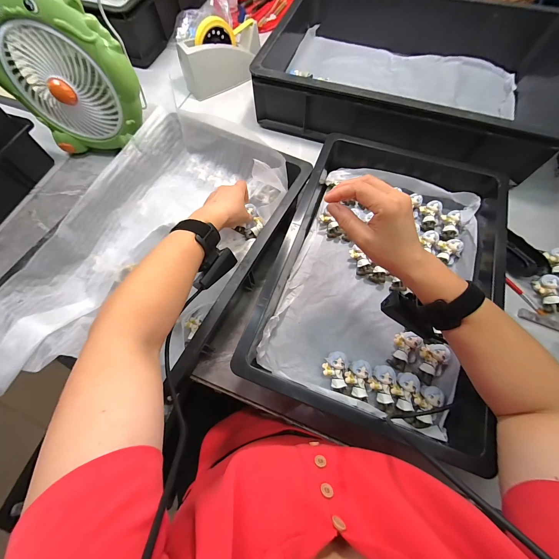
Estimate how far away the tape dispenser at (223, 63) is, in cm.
62.1
